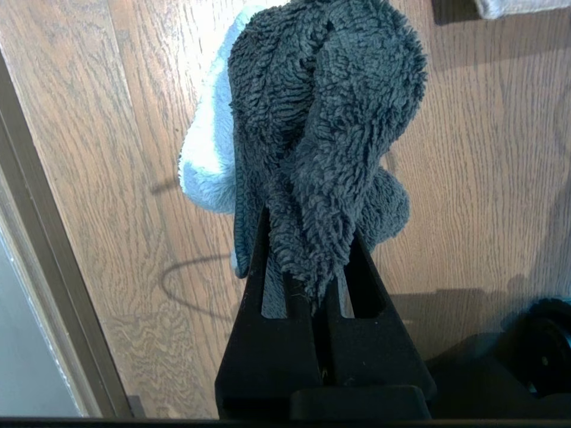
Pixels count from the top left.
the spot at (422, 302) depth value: 524mm.
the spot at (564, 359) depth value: 425mm.
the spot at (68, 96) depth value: 421mm.
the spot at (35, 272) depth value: 443mm.
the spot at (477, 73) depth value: 410mm.
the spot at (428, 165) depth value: 450mm.
